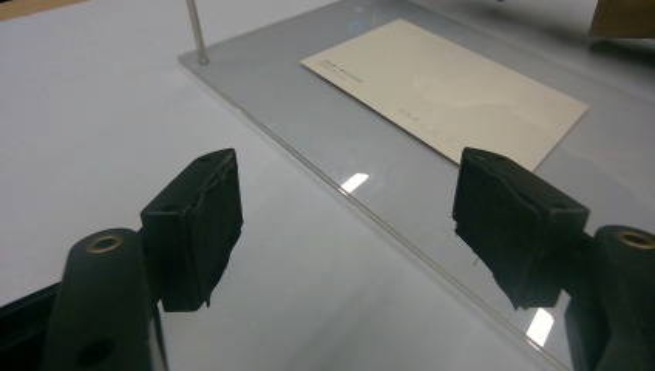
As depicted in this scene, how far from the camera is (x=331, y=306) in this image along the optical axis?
0.481 ft

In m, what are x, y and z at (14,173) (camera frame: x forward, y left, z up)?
(0.184, 0.173, 0.007)

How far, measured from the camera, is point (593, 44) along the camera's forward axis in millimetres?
330

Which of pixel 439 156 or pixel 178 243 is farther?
pixel 439 156

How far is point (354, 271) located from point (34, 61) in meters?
0.291

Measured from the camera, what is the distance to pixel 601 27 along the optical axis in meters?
0.305

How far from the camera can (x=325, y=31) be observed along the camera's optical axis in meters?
0.311

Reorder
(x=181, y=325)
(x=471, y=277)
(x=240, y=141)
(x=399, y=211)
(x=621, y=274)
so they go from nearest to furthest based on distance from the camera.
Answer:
(x=621, y=274)
(x=181, y=325)
(x=471, y=277)
(x=399, y=211)
(x=240, y=141)

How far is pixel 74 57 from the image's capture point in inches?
10.32

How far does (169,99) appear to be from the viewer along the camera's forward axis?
0.235 meters

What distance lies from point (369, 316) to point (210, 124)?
155mm

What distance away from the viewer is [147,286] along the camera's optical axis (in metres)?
0.061

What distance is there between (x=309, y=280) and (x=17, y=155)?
0.186 metres

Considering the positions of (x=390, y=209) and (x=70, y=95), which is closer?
(x=390, y=209)

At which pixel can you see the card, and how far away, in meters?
(454, 93), 0.256 meters

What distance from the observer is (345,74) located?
0.867 feet

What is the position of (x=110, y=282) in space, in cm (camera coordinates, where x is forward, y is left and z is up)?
(6.1, 4.0, -1.8)

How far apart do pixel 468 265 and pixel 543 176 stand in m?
0.089
